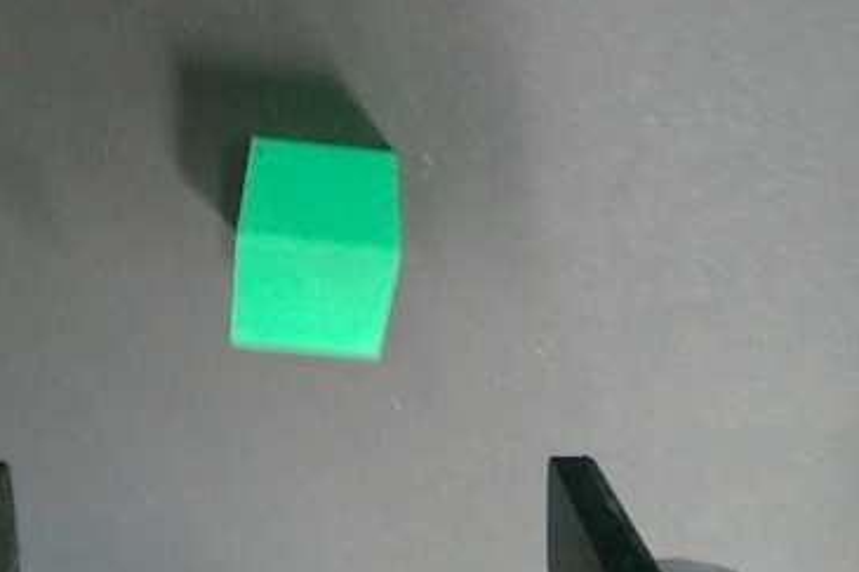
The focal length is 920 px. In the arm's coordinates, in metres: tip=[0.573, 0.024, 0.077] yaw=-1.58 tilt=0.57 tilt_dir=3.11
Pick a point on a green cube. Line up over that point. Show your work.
Green cube: at (314, 245)
Going straight down, the gripper lands at: (296, 322)
Error right in the image: about 0.005 m
Error up in the image: about 0.022 m
Image right, in the arm's axes = (cos(yaw), sin(yaw)) = (cos(-1.58), sin(-1.58)) = (-0.009, -1.000)
Image up, in the arm's axes = (-sin(yaw), cos(yaw)) = (1.000, -0.009)
Move = error right * image right + error up * image up = 0.005 * (-0.009, -1.000) + 0.022 * (1.000, -0.009) = (0.022, -0.005) m
Goal = tip + move = (0.573, 0.024) + (0.022, -0.005) = (0.595, 0.019) m
Length of the move = sqrt(0.022^2 + (-0.005)^2) = 0.023 m
Lined up already (within 0.02 m)? 0.023 >= 0.02, so no
